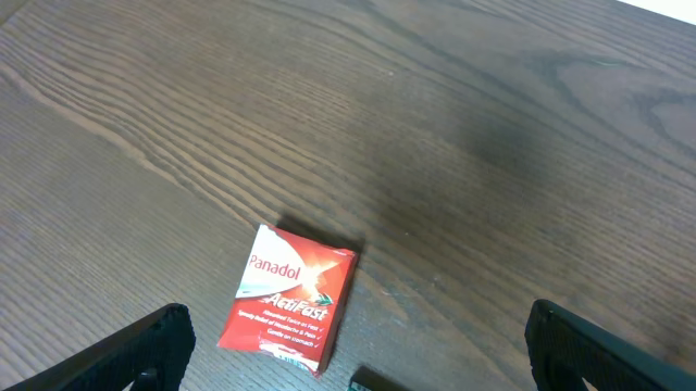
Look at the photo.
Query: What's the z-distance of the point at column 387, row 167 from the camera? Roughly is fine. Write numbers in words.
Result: Two hundred ninety-three millimetres
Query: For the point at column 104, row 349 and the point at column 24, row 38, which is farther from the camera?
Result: The point at column 24, row 38
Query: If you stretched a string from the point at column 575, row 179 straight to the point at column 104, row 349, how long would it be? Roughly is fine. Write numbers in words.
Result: Three hundred twelve millimetres
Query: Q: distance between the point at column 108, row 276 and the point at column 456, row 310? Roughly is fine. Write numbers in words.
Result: Two hundred seventy-three millimetres
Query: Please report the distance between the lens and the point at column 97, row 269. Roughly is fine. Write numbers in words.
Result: Two hundred eighty-three millimetres
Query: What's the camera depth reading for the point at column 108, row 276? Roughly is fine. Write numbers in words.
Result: Two hundred eighty-one millimetres
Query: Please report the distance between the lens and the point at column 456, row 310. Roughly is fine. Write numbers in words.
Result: Two hundred fifty-four millimetres
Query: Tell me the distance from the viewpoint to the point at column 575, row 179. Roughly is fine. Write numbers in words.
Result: Two hundred seventy-eight millimetres
